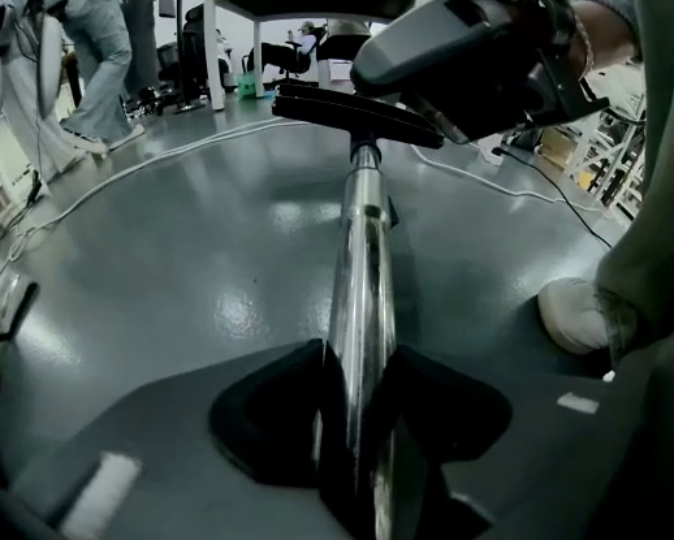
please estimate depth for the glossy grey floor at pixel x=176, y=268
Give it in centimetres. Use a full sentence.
The glossy grey floor at pixel x=176, y=268 appears at a camera distance of 19.3 centimetres.
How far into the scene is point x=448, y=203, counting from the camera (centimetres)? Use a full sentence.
From the lens, point x=448, y=203 is about 28.0 centimetres away.
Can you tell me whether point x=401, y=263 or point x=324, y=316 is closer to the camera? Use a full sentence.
Comparing point x=401, y=263 with point x=324, y=316, the nearer to the camera is point x=324, y=316.
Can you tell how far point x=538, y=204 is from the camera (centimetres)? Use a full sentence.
Point x=538, y=204 lies at roughly 31.8 centimetres from the camera.
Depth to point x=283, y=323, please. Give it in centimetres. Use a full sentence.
The estimated depth of point x=283, y=323 from the camera is 16.4 centimetres.
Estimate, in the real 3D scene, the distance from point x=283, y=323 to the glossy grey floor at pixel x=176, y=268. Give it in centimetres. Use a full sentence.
From point x=283, y=323 to the glossy grey floor at pixel x=176, y=268 it is 14.7 centimetres.
